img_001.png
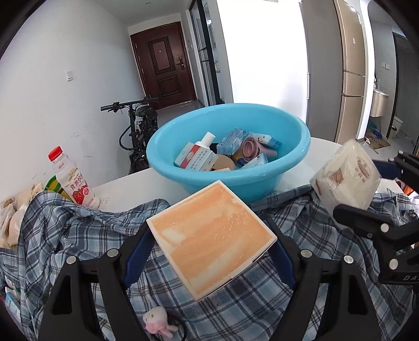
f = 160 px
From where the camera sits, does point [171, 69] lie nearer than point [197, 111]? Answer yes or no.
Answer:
No
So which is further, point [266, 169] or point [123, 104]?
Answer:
Point [123, 104]
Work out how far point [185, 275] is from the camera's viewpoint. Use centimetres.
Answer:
7.0 centimeters
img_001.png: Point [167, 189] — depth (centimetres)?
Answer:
36.1 centimeters
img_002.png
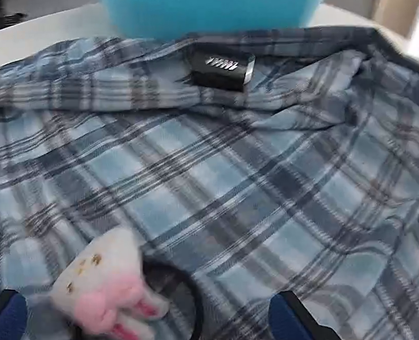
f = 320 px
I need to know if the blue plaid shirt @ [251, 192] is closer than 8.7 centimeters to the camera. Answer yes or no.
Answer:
No
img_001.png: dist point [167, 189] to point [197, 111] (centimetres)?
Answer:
20.9 centimeters
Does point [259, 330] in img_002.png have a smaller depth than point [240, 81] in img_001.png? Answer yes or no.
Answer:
Yes
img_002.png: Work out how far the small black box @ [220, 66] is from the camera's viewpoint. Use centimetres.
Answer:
21.1 centimeters
